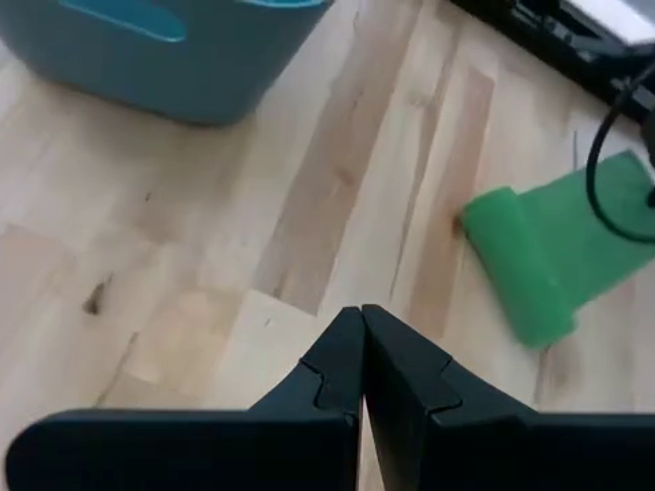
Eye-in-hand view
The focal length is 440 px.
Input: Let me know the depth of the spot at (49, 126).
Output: 24.5 centimeters
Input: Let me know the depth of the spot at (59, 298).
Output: 22.3 centimeters
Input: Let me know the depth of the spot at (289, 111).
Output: 30.8 centimeters
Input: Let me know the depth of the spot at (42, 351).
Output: 21.3 centimeters
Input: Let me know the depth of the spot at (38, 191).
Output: 23.3 centimeters
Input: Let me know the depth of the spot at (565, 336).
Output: 34.0 centimeters
